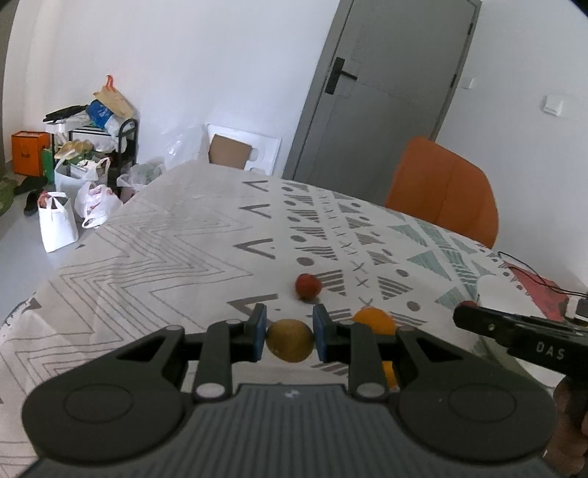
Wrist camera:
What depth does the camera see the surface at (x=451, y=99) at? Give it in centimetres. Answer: Maybe 134.4 centimetres.
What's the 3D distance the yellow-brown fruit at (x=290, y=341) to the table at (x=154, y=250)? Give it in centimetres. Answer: About 17.0 centimetres apart.
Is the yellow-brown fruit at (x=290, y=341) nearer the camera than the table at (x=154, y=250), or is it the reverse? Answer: The yellow-brown fruit is closer.
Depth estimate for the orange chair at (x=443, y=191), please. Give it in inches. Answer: Roughly 29.7 inches from the viewpoint.
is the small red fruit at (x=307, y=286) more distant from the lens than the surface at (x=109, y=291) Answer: Yes
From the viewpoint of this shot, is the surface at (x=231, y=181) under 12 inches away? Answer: No
